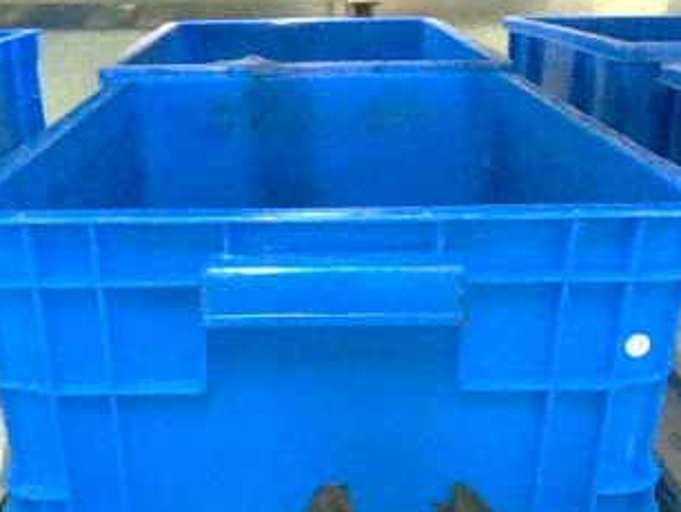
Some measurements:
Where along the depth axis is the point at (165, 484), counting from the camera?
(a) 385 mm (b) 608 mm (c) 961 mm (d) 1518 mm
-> a
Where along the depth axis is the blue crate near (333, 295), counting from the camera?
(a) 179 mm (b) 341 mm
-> b
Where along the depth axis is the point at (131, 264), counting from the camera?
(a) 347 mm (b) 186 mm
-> a
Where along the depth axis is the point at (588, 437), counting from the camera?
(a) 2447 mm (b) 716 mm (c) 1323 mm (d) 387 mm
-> d
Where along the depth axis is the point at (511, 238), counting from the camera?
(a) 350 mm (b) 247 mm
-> a
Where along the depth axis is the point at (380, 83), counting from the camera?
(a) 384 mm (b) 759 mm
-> b
